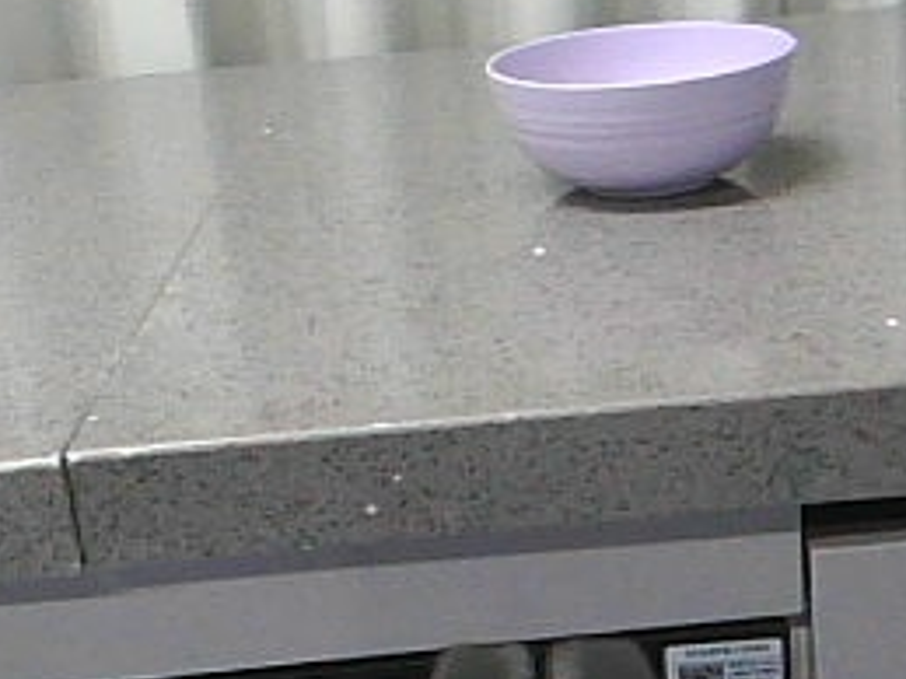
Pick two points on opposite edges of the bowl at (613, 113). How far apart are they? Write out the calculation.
True size ≈ 11.4 cm
Endpoints: (509, 122), (781, 99)
Size in the image = √((781 − 509)² + (122 − 99)²) = 273 px
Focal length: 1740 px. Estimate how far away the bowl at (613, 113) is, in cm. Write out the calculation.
Depth = focal length × true size / size in the image = 1740 × 11.4 / 273 = 72.7 cm
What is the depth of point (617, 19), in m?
1.173
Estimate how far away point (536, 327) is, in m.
0.609
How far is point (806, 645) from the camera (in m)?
0.585
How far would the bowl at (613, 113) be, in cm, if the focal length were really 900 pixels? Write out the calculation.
Depth = focal length × true size / size in the image = 900 × 11.4 / 273 = 37.6 cm
